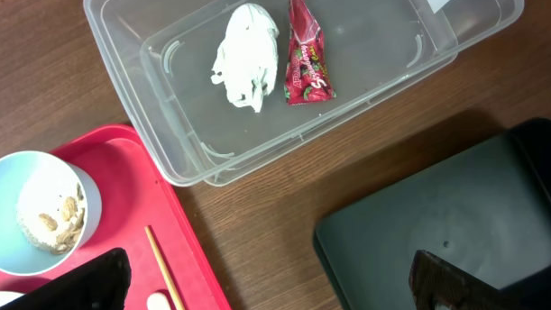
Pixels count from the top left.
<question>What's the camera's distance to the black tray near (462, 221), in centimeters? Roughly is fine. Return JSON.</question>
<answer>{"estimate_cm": 32}</answer>
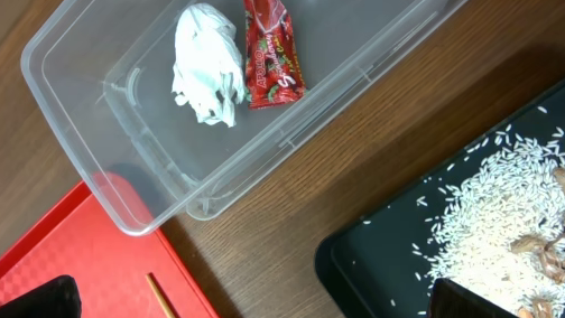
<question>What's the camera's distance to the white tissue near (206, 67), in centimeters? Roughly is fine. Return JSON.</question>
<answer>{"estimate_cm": 32}</answer>
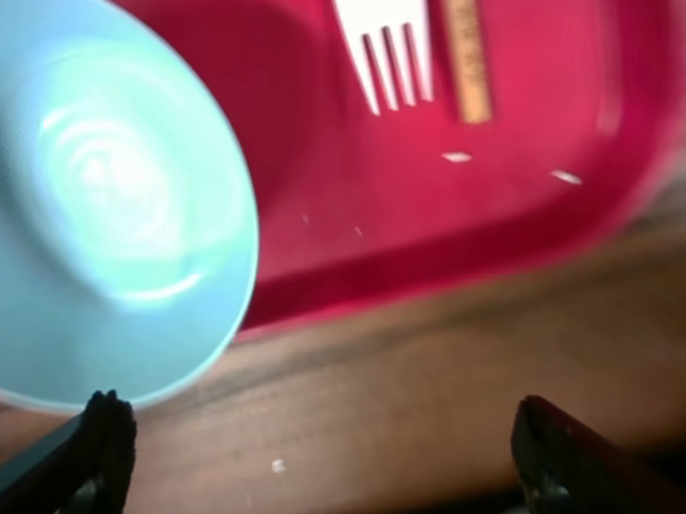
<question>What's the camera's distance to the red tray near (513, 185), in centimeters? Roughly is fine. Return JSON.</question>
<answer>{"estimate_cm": 16}</answer>
